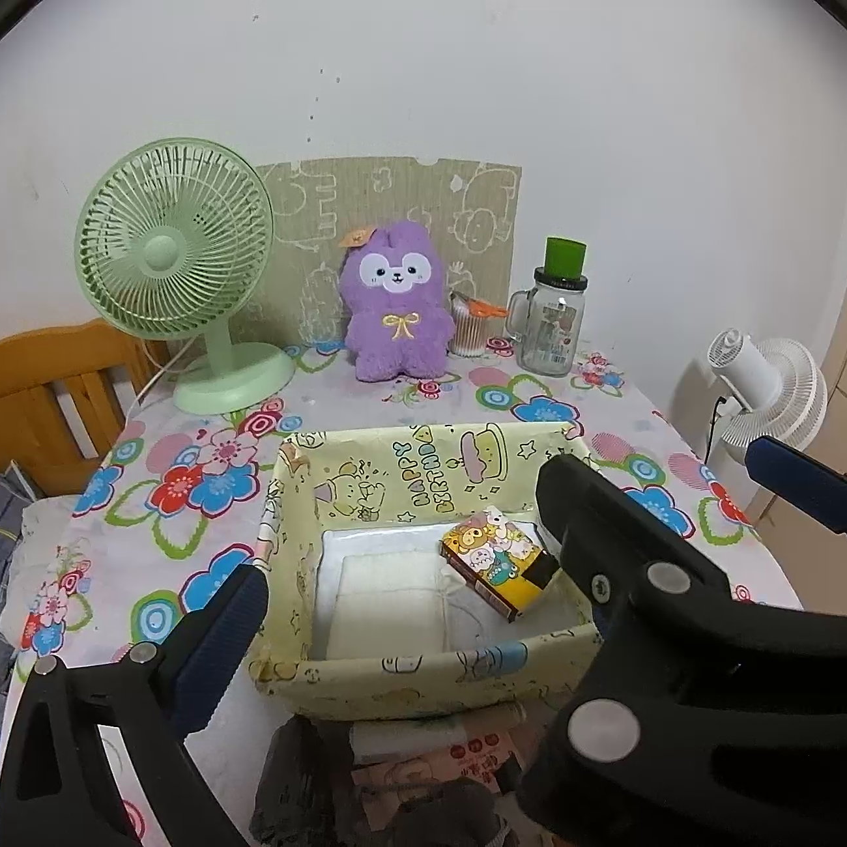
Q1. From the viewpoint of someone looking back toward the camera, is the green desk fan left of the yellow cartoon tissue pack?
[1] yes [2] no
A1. 2

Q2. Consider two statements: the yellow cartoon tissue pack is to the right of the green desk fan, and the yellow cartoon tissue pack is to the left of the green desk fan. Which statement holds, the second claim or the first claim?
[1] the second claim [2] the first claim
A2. 2

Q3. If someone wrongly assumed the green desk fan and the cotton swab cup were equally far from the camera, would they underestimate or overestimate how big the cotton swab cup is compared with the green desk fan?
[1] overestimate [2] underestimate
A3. 2

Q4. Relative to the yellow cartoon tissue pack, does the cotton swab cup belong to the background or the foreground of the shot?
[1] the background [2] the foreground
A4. 1

